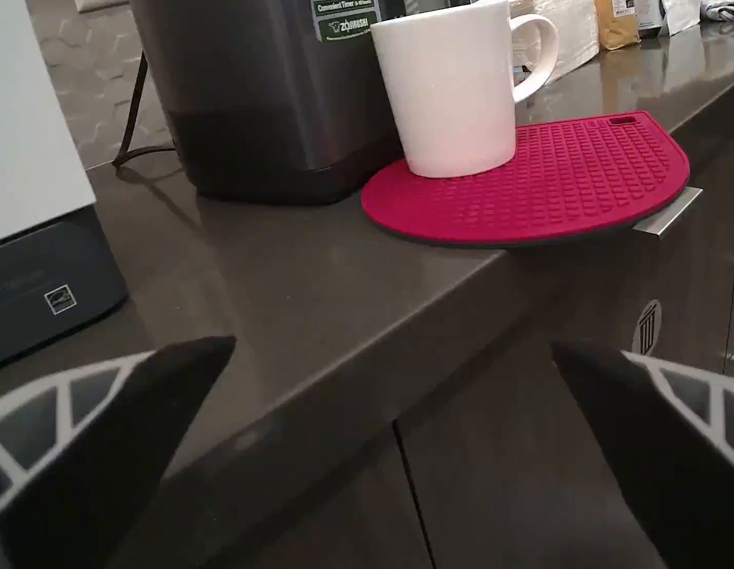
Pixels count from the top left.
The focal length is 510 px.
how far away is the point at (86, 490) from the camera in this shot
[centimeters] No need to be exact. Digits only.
7

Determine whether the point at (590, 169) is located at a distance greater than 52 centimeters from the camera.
no

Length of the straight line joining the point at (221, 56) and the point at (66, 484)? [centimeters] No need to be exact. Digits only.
26

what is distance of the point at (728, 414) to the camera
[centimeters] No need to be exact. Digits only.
7

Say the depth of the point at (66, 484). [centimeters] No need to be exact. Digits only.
7

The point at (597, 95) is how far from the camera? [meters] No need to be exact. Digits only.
0.39

